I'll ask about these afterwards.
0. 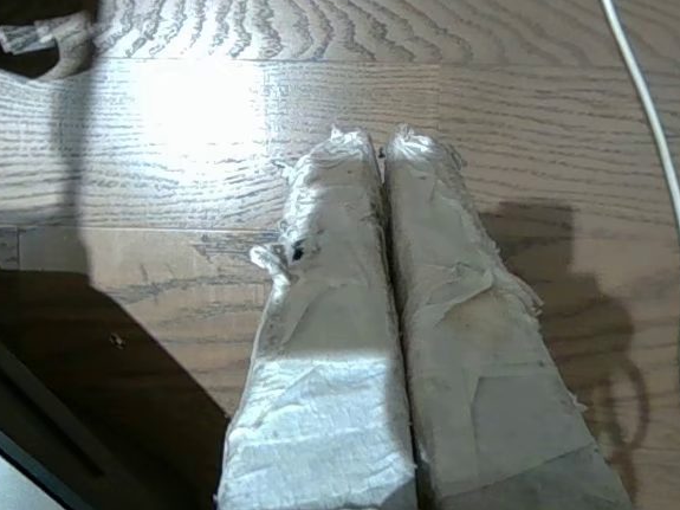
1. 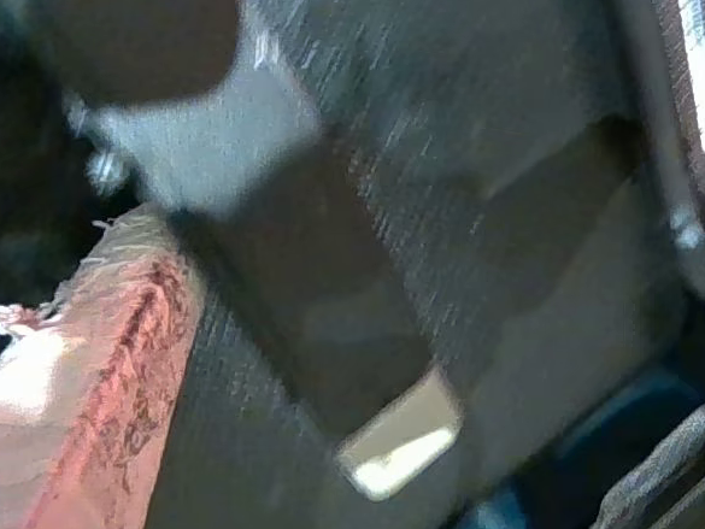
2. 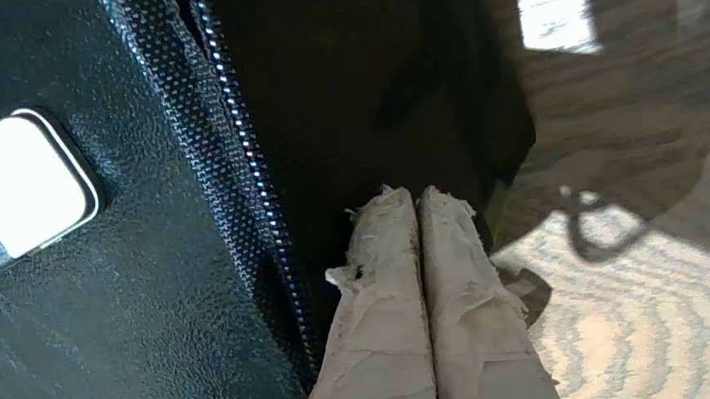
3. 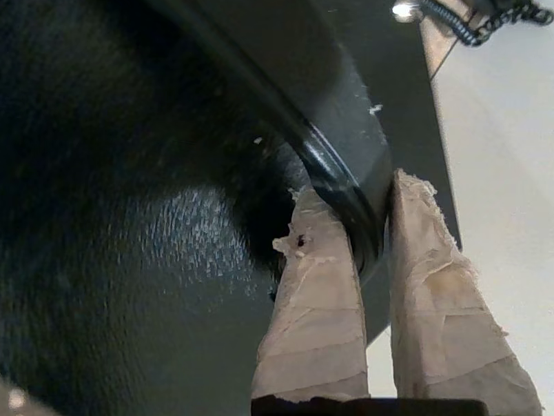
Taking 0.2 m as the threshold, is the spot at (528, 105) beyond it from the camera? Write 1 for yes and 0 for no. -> 1
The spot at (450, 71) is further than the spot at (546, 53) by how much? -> Relative to the camera, the spot at (450, 71) is deeper than the spot at (546, 53) by 0.076 m.
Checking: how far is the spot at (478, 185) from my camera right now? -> The camera sees the spot at (478, 185) at a depth of 0.470 m.
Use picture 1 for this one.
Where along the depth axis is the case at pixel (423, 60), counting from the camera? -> The case at pixel (423, 60) lies at roughly 0.147 m from the camera.
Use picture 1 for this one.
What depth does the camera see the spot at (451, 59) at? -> The camera is separated from the spot at (451, 59) by 0.149 m.
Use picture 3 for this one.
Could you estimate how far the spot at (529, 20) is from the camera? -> The depth at the spot at (529, 20) is 0.445 m.
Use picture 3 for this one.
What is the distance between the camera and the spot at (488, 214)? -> The spot at (488, 214) appears at a camera distance of 0.459 m.
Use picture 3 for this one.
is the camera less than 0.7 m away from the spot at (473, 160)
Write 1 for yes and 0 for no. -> 1
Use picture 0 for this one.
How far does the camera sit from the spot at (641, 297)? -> The picture puts the spot at (641, 297) at a depth of 0.627 m.
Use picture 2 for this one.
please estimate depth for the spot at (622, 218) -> The camera is separated from the spot at (622, 218) by 0.246 m.
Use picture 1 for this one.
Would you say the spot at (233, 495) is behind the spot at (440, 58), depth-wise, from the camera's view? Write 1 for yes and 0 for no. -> 1
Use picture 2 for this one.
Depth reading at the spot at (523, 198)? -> Relative to the camera, the spot at (523, 198) sits at a depth of 0.259 m.
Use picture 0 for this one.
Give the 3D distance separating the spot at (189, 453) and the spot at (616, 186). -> As the crow flies, the spot at (189, 453) to the spot at (616, 186) is 0.413 m.
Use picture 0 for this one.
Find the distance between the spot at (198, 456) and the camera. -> The distance from the camera to the spot at (198, 456) is 0.649 m.
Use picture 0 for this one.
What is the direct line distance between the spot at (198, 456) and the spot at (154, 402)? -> The spot at (198, 456) and the spot at (154, 402) are 0.058 m apart.
